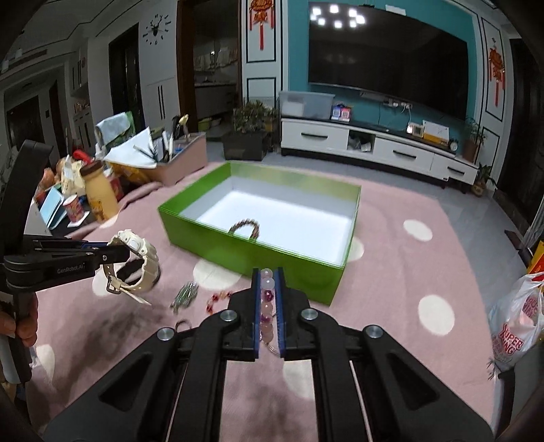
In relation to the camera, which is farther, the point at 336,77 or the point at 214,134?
the point at 214,134

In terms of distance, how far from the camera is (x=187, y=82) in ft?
7.085

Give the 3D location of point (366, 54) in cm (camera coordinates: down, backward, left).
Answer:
(-152.2, -130.1, -88.6)

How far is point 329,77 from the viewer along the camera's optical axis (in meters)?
1.560

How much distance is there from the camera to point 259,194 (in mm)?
448

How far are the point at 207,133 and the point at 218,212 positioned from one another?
2972mm

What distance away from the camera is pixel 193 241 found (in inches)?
11.34

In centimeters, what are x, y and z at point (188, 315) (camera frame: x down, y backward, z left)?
(11.7, -22.7, 10.0)

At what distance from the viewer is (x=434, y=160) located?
139.9cm

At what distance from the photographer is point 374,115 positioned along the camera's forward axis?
5.464 ft

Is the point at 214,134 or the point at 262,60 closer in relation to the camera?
the point at 262,60

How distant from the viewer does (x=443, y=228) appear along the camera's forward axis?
35.2 cm

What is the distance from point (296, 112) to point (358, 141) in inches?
24.23

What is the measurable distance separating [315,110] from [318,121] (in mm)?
115

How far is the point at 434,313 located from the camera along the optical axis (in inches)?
8.03

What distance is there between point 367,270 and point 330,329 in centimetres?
25.8

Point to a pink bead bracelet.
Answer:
(267,306)

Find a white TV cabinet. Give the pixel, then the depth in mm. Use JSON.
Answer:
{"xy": [374, 150], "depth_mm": 1591}

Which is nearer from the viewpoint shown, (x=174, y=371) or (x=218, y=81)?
(x=174, y=371)
